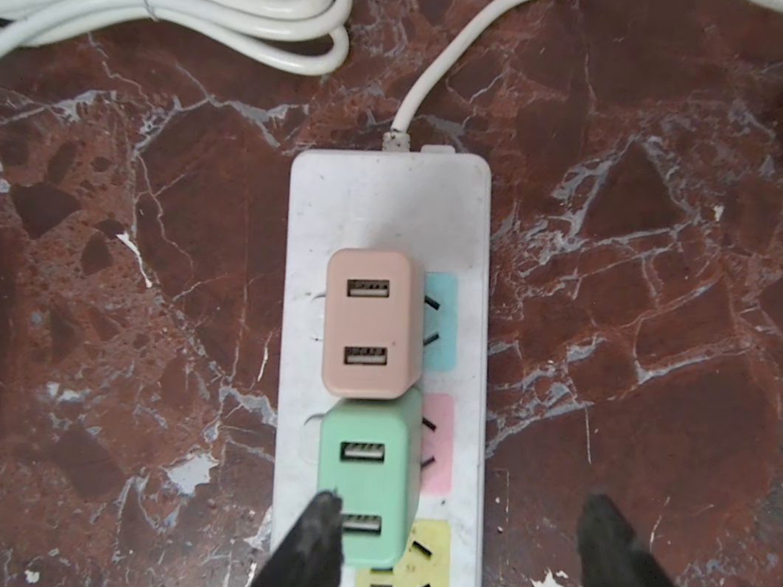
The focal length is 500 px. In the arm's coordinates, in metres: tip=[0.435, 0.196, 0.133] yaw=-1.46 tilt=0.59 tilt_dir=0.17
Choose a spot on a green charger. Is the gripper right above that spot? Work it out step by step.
Green charger: at (371, 432)
Where the gripper would land: (457, 409)
Gap right in the picture ≈ -0.024 m
Gap up in the picture ≈ 0.004 m
Picture right, in the arm's axes = (cos(yaw), sin(yaw)) = (cos(-1.46), sin(-1.46)) = (0.111, -0.994)
Picture up, in the arm's axes = (-sin(yaw), cos(yaw)) = (0.994, 0.111)
Move = gap right × picture right + gap up × picture up = -0.024 × (0.111, -0.994) + 0.004 × (0.994, 0.111) = (0.001, 0.024) m
Goal = tip + move = (0.435, 0.196) + (0.001, 0.024) = (0.436, 0.220) m
Length of the move = √(0.001² + 0.024²) = 0.024 m
Lined up (within 0.02 m)? 0.024 ≥ 0.02, so no
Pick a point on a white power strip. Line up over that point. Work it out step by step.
White power strip: at (406, 202)
Where the gripper would land: (457, 409)
Gap right in the picture ≈ -0.019 m
Gap up in the picture ≈ 0.073 m
Picture right, in the arm's axes = (cos(yaw), sin(yaw)) = (cos(-1.46), sin(-1.46)) = (0.111, -0.994)
Picture up, in the arm's axes = (-sin(yaw), cos(yaw)) = (0.994, 0.111)
Move = gap right × picture right + gap up × picture up = -0.019 × (0.111, -0.994) + 0.073 × (0.994, 0.111) = (0.070, 0.027) m
Goal = tip + move = (0.435, 0.196) + (0.070, 0.027) = (0.505, 0.223) m
Length of the move = √(0.070² + 0.027²) = 0.075 m
Lined up to begin with (within 0.02 m)? 0.075 ≥ 0.02, so no
